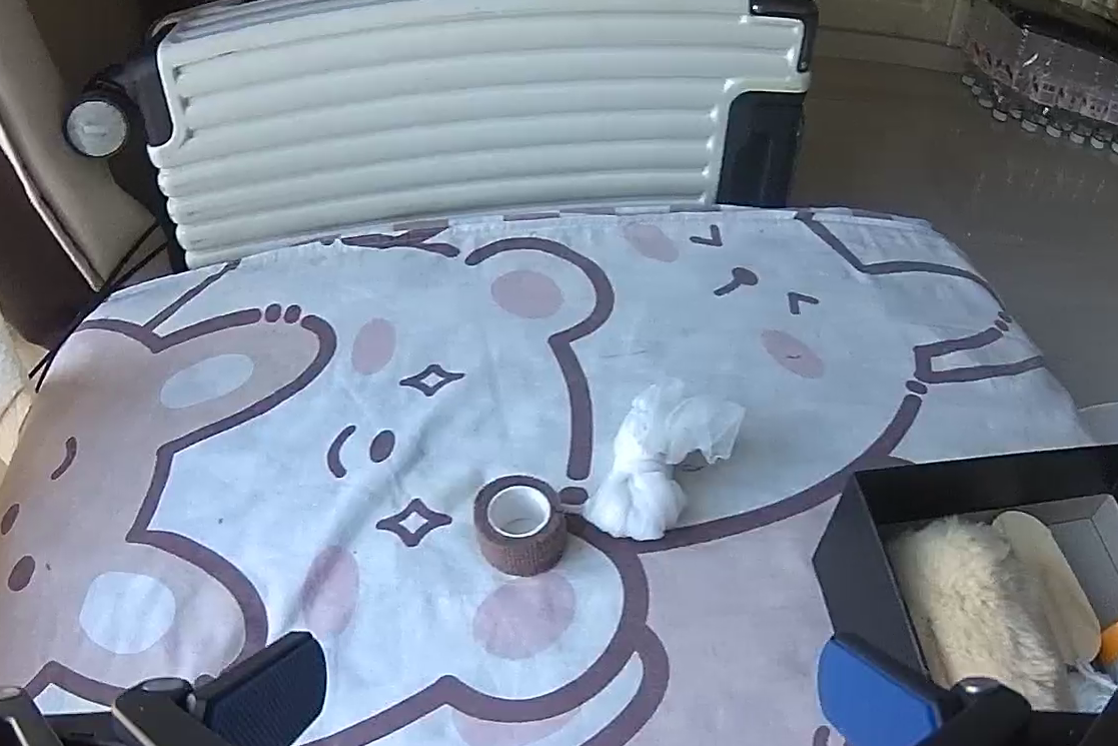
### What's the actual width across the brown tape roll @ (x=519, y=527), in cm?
4.2 centimetres.

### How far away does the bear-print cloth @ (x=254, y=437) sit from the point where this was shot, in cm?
41.5 centimetres.

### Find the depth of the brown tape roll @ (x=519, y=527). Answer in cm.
36.3 centimetres.

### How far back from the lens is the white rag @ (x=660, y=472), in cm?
35.6 centimetres.

